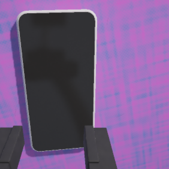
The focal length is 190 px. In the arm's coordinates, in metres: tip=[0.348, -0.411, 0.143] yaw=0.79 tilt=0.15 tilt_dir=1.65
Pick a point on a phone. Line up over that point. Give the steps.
Phone: pixel (58, 75)
Where the gripper would land: (52, 94)
Gap right in the picture ≈ 0.006 m
Gap up in the picture ≈ 0.018 m
Picture right, in the arm's axes = (cos(yaw), sin(yaw)) = (cos(0.79), sin(0.79)) = (0.704, 0.710)
Picture up, in the arm's axes = (-sin(yaw), cos(yaw)) = (-0.710, 0.704)
Move = gap right * picture right + gap up * picture up = 0.006 * (0.704, 0.710) + 0.018 * (-0.710, 0.704) = (-0.009, 0.017) m
New position = tip + move = (0.348, -0.411) + (-0.009, 0.017) = (0.339, -0.394) m
Distance to move = sqrt((-0.009)^2 + 0.017^2) = 0.019 m
Lined up before the move (within 0.02 m)? 0.019 < 0.02, so yes
